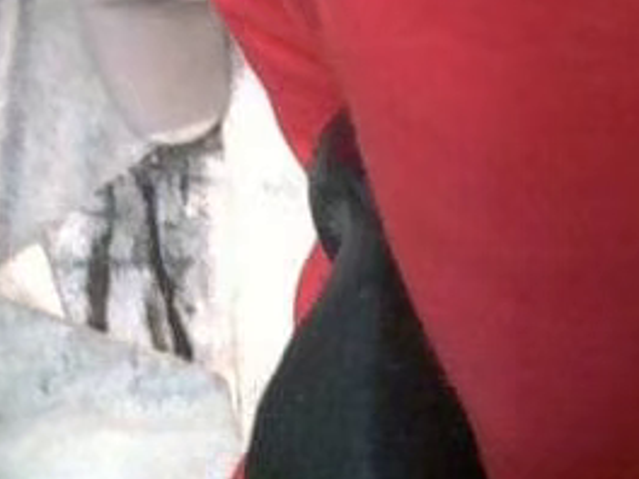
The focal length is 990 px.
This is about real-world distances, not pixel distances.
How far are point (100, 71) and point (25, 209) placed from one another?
145mm

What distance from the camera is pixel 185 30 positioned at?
71.3 cm

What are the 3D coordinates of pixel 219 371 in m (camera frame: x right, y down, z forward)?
(-0.074, 0.098, 0.791)

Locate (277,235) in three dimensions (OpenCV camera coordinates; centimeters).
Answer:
(-3.1, -0.4, 76.0)

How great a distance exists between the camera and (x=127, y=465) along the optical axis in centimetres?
82.9

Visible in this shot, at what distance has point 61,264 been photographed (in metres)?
0.825

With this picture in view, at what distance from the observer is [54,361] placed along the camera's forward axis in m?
0.839

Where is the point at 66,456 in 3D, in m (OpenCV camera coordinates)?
(-0.197, 0.168, 0.846)

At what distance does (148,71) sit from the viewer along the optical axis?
731mm

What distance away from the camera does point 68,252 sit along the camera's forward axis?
82.1cm

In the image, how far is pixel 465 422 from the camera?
0.063 m

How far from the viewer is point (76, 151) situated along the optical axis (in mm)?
808

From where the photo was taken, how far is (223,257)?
2.548 feet

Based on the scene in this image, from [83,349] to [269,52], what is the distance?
735 mm
